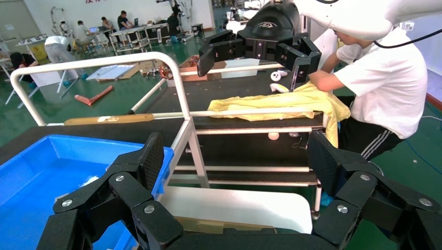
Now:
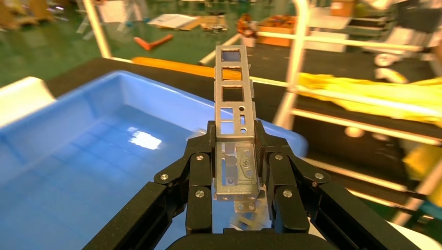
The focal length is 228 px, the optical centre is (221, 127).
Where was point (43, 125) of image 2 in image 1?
out of view
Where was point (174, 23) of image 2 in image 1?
[113, 74]
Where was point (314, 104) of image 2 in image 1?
[226, 122]
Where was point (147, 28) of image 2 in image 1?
[86, 84]
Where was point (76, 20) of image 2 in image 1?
[4, 90]
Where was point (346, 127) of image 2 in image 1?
[268, 133]
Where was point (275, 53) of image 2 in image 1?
[196, 87]
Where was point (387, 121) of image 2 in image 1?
[278, 122]
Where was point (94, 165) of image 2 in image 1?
[37, 203]
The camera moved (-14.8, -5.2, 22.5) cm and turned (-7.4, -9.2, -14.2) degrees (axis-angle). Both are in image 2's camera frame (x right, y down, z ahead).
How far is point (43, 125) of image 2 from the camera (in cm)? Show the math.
In image 1: out of view, so can't triangulate
Depth ≈ 32.7 cm
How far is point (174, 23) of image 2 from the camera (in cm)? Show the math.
In image 1: (113, 74)
Lens distortion: small
Without the rotation = (113, 74) rotated by (7.4, 9.2, 14.2) degrees = (170, 25)
Disparity in x = 170 − 174 = -4 px, too small to triangulate
Depth ≈ 434.6 cm
